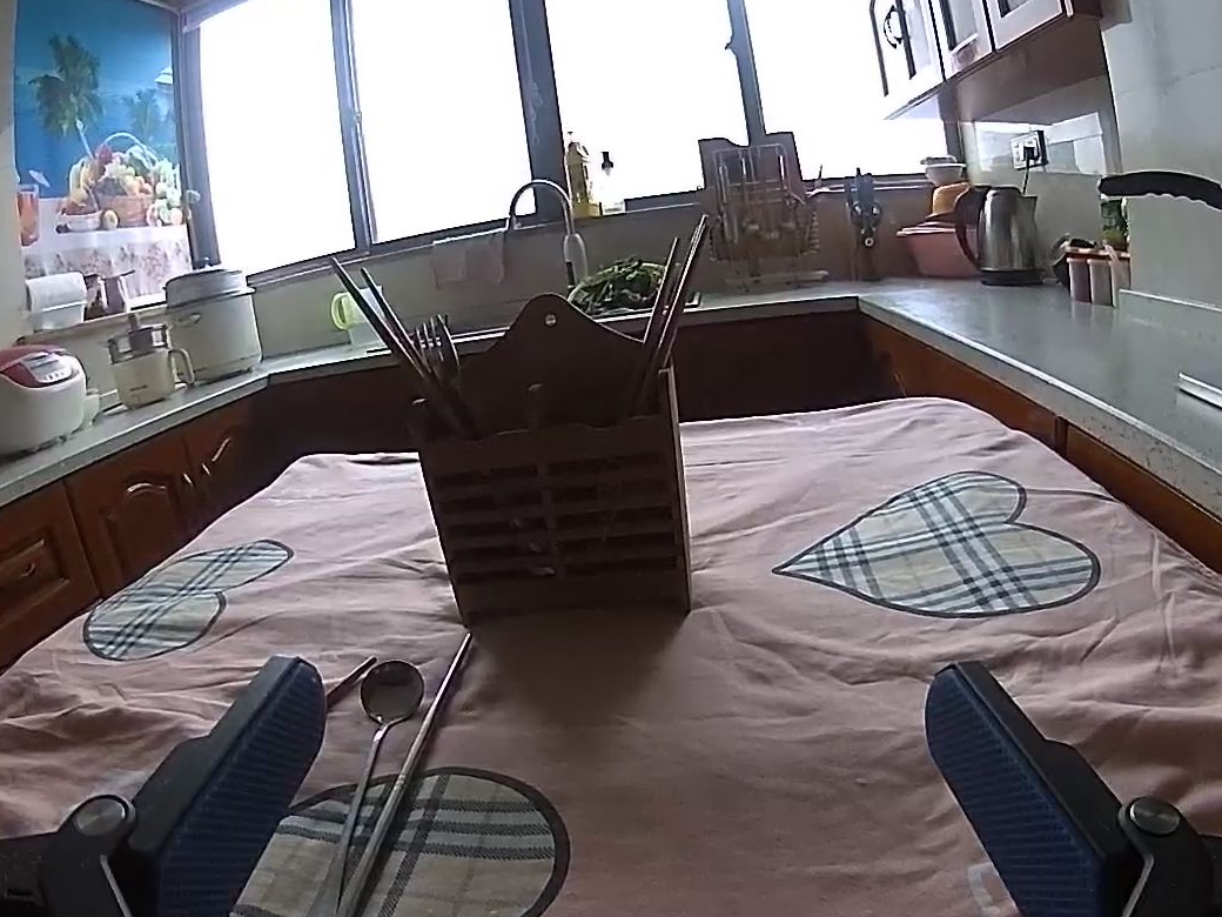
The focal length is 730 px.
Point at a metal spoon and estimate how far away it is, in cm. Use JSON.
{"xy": [393, 683], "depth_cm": 35.2}
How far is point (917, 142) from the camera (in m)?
1.995
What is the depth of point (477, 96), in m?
2.140
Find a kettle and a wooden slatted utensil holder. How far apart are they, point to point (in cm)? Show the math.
Kettle: at (993, 221), depth ~ 138.9 cm
Wooden slatted utensil holder: at (562, 508), depth ~ 40.1 cm
Offset in the image plane ~ 101.1 cm
Depth offset = 138.9 - 40.1 = 98.8 cm
Distance = sqrt(offset in the image plane**2 + depth offset**2) = sqrt(101.1**2 + 98.8**2) = 141.4 cm
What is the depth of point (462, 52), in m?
2.099
